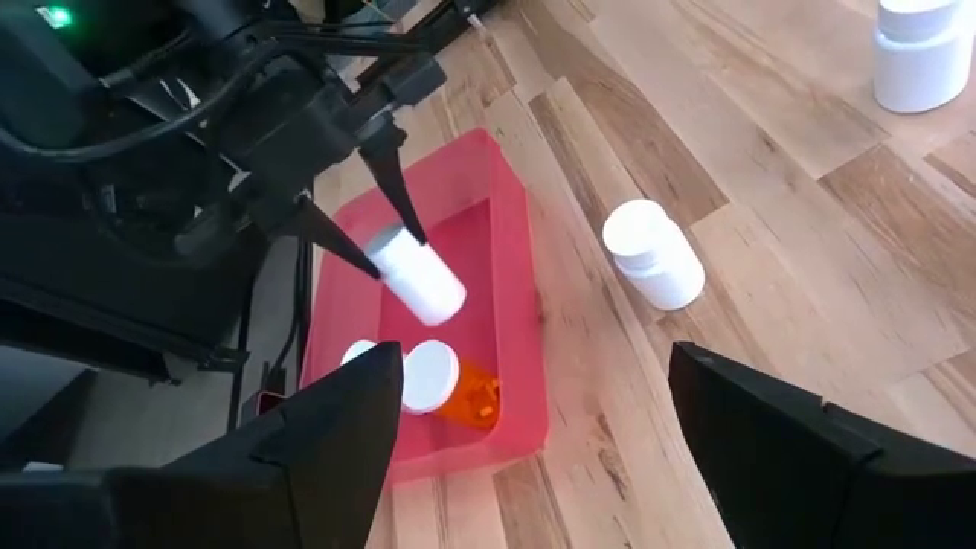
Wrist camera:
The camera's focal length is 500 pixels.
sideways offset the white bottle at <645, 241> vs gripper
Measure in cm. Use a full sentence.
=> The lateral shift required before the jaws line up with the white bottle at <645, 241> is 6.8 cm right.
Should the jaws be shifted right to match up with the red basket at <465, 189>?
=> no
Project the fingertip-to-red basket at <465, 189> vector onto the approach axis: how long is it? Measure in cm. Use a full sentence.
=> Depth-wise, along the approach, the red basket at <465, 189> lies in front of the fingers by 35.4 cm.
